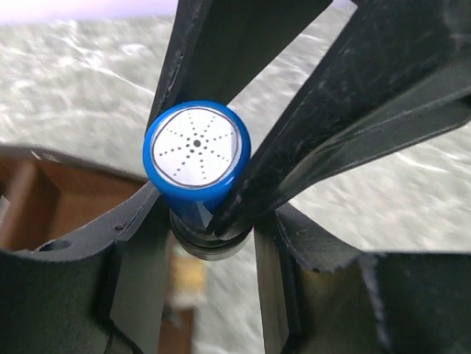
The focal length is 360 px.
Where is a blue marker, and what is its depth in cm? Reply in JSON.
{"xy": [197, 145], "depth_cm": 8.8}
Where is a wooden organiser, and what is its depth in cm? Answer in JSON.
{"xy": [16, 196], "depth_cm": 20.3}
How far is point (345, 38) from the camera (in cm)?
5.7
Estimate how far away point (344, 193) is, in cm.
35.3
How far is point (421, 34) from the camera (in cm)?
4.9
